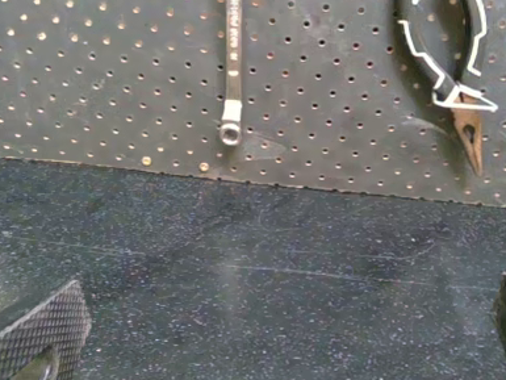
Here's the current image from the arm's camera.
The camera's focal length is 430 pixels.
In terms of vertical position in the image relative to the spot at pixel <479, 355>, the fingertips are further up.
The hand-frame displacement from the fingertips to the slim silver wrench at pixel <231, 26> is 0.053 metres to the left, 0.011 metres up and 0.251 metres forward.
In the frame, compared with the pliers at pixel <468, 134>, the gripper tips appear lower.
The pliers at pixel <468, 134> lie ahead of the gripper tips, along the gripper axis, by 0.240 metres.
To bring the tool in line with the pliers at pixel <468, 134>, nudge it right.
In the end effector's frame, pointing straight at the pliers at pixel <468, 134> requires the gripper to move down.
